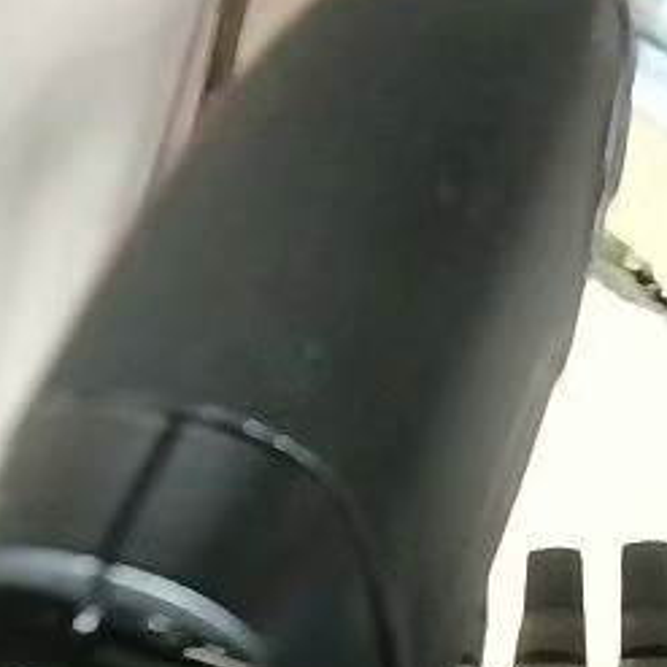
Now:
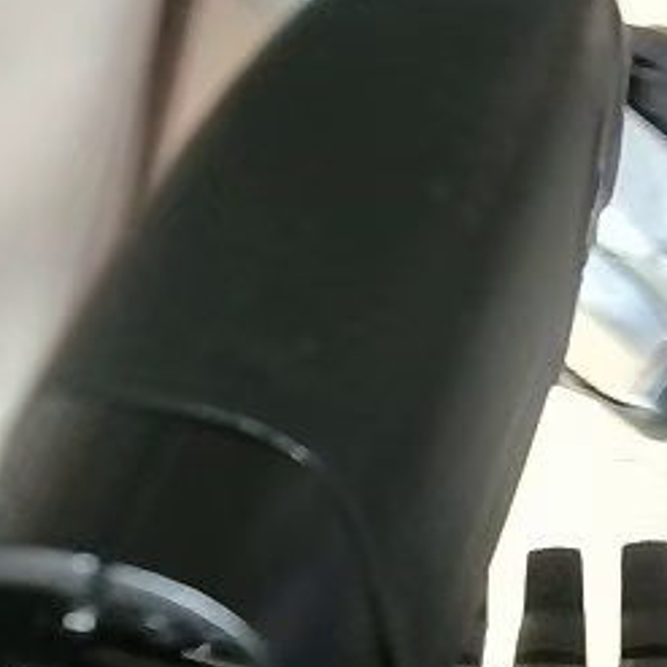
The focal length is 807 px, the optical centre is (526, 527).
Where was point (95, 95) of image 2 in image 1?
out of view
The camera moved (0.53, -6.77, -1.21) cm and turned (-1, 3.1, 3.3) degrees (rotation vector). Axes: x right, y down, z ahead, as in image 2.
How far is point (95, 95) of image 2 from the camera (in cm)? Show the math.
Same point in image 1: out of view, so can't triangulate
Depth ≈ 40.1 cm
